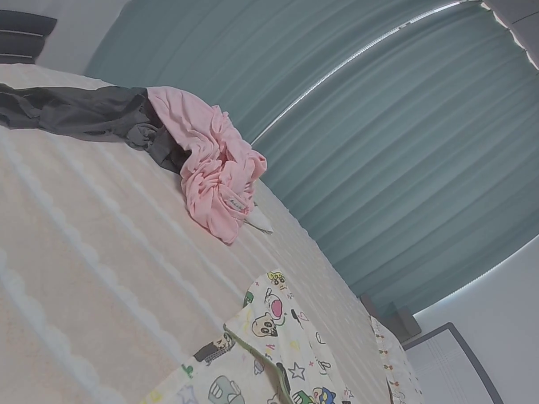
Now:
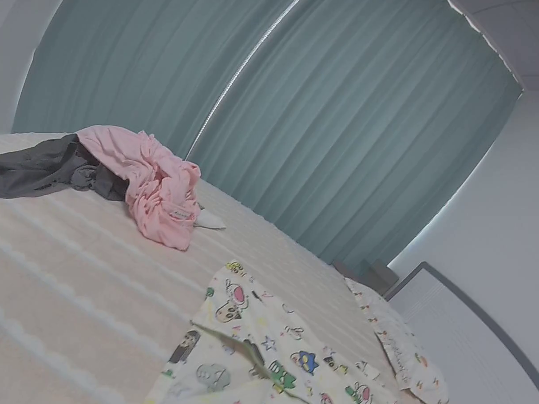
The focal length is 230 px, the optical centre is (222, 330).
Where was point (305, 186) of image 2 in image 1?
[356, 213]
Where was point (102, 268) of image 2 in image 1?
[137, 238]
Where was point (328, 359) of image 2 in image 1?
[346, 403]
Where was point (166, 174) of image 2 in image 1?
[231, 157]
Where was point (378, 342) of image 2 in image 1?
[388, 392]
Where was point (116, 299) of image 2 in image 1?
[145, 280]
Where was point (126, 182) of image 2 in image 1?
[186, 153]
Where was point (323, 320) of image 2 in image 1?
[346, 356]
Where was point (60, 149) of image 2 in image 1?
[125, 98]
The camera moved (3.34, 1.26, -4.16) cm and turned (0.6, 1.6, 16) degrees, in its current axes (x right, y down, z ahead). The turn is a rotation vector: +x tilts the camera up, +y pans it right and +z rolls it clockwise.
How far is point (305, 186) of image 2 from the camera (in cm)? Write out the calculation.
Match in image 1: (356, 213)
Lens distortion: too large to triangulate
Depth ≈ 129.9 cm
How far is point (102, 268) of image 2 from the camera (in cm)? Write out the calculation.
Match in image 1: (137, 238)
Lens distortion: too large to triangulate
Depth ≈ 28.5 cm
